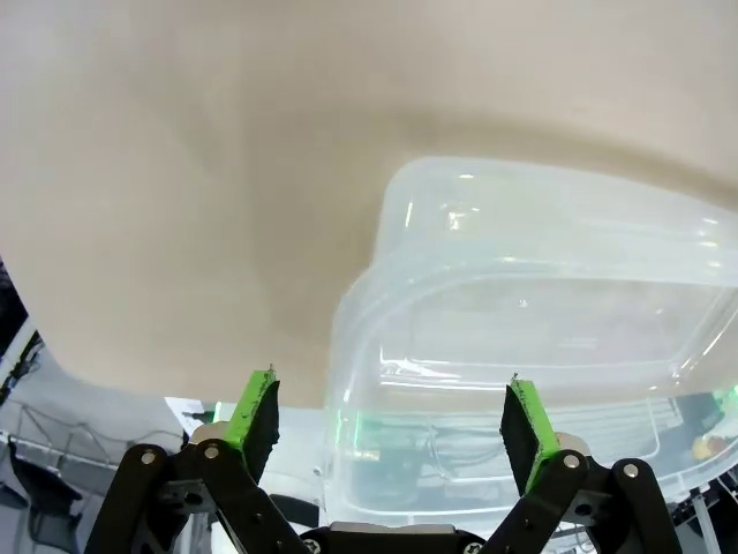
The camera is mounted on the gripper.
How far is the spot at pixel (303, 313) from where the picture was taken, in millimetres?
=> 235 mm
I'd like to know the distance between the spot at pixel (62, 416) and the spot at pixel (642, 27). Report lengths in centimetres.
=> 287.3 cm
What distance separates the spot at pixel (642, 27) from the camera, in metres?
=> 0.129 m
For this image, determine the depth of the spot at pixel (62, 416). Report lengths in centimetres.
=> 198.1 cm
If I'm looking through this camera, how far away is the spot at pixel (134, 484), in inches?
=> 3.1 in
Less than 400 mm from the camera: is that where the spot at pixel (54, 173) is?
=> Yes
